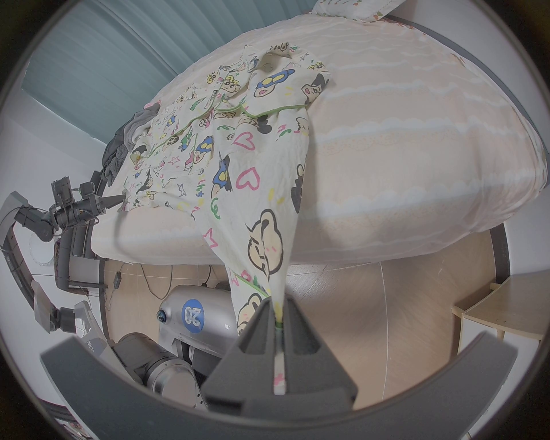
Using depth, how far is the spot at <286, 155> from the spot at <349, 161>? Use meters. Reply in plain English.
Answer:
Best guess: 0.064 m.
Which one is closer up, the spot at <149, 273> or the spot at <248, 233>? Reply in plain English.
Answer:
the spot at <248, 233>
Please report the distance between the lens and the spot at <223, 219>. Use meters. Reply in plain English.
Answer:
Depth: 0.124 m.
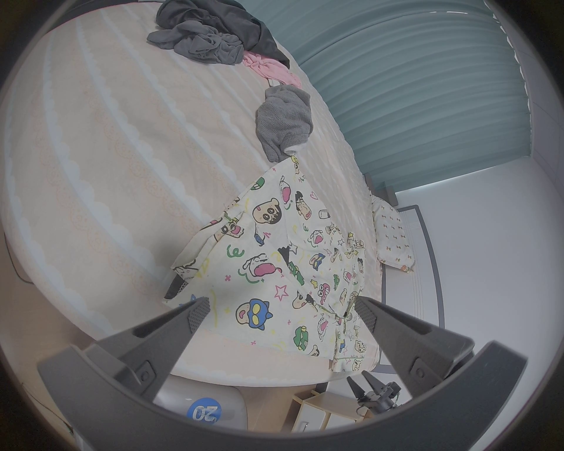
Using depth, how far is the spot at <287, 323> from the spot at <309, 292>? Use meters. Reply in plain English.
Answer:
Best guess: 0.071 m.
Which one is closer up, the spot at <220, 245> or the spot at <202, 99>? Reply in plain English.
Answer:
the spot at <220, 245>
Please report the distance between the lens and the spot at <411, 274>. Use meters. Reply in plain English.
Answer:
Depth: 0.924 m.
